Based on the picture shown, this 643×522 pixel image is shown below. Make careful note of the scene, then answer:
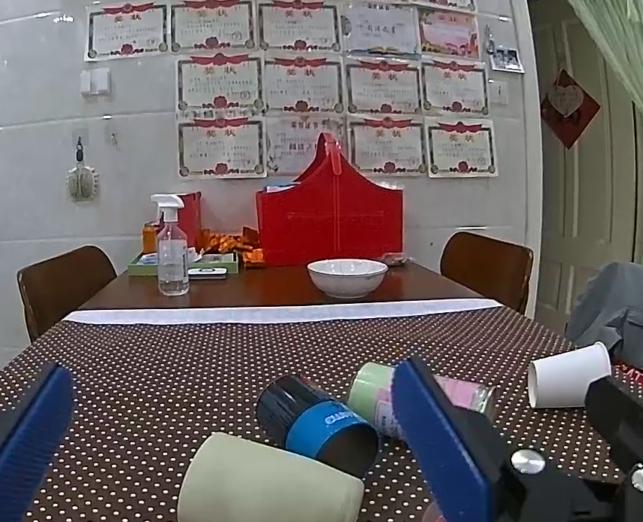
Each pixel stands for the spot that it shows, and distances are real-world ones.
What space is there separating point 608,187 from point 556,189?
14.01 inches

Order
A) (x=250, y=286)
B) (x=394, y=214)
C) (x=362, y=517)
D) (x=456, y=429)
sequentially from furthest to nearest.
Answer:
1. (x=394, y=214)
2. (x=250, y=286)
3. (x=362, y=517)
4. (x=456, y=429)

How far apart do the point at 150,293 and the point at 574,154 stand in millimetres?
2297

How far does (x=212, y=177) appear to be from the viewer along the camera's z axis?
56.09 inches

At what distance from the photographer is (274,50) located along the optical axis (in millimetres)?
1392

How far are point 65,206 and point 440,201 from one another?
1.27 metres

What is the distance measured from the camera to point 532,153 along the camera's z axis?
1.62 m

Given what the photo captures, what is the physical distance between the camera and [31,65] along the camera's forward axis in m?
1.24

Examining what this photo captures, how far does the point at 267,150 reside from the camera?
1.44 metres

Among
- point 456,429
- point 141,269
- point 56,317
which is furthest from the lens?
point 141,269

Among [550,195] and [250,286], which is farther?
[550,195]

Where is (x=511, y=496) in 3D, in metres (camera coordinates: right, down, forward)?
(0.039, 0.045, 0.077)

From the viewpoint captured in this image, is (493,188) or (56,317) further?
(493,188)

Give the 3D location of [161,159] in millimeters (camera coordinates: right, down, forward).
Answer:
(-503, -326, 1385)

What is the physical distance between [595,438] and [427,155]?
4.163 ft

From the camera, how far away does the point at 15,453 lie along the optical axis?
0.07 m

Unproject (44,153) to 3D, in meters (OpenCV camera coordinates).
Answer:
(-0.905, -0.358, 1.307)

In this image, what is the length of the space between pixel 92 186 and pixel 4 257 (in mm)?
428

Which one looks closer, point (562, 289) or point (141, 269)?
point (141, 269)

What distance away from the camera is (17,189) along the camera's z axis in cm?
130.8

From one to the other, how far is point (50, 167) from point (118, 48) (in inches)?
18.22

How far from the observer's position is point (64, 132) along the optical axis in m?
1.31

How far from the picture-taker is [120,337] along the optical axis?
2.240ft
